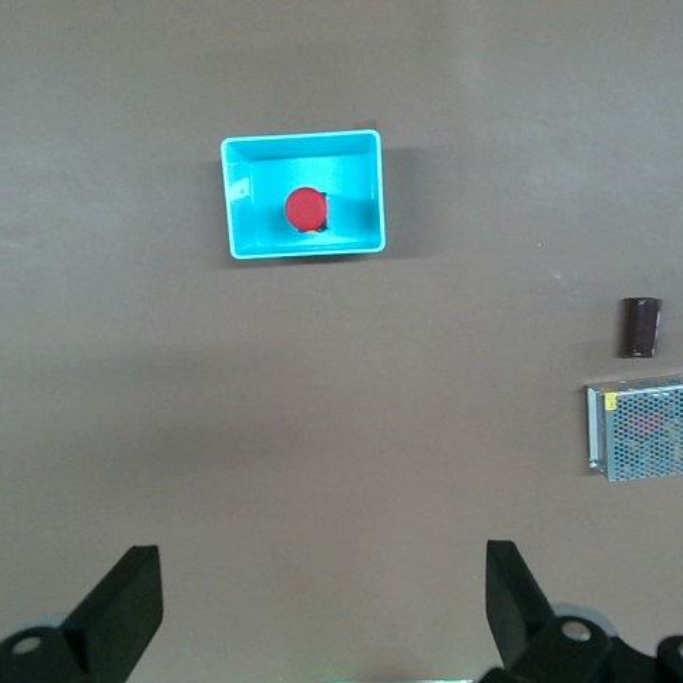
Query: What's the minimum gripper opening that fits around the red button at x=305, y=207 (inches)? Answer in a sentence.
Result: I'd estimate 1.4 inches.
